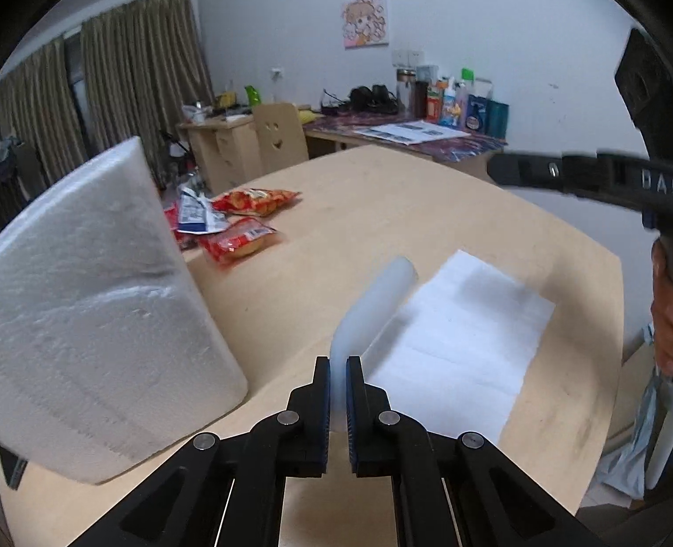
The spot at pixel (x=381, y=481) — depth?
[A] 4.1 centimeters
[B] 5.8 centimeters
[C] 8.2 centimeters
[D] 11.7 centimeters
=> D
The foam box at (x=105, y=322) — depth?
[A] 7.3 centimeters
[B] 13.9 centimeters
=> A
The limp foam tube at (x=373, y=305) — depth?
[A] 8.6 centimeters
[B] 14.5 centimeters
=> B
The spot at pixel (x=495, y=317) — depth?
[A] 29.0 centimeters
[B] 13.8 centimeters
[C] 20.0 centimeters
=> C
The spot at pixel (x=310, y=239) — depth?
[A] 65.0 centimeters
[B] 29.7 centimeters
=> B
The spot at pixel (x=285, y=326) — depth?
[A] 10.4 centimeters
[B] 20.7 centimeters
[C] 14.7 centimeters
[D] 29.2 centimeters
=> B
